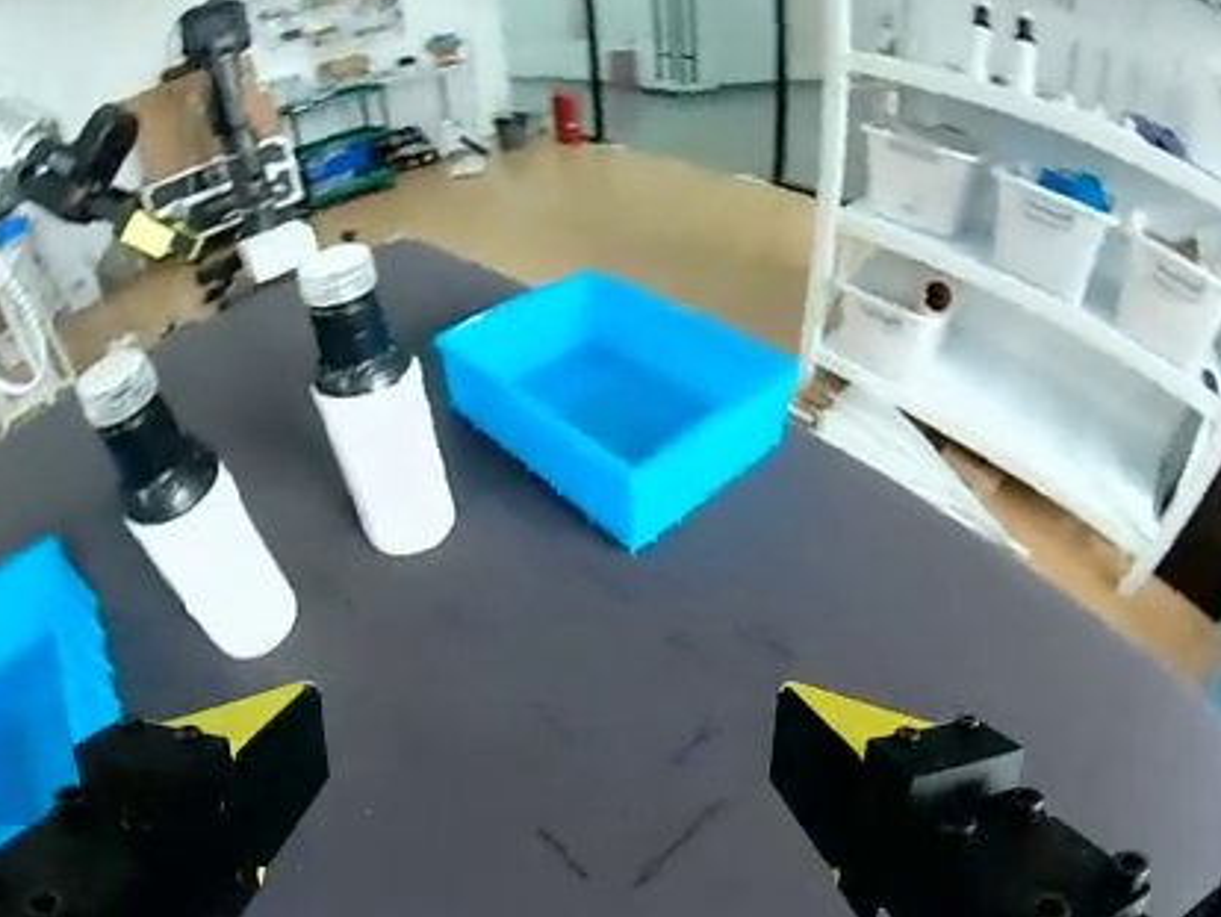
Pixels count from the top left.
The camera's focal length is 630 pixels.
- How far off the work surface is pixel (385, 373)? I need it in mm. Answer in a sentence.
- It's 133 mm up.
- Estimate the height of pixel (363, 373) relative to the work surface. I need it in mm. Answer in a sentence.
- Its height is 136 mm.
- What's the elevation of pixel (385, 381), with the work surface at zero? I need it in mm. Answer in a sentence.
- Its height is 130 mm.
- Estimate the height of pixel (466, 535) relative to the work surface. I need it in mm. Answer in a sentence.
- It's 0 mm up.
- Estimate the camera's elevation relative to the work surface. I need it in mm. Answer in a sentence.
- It's 305 mm up.
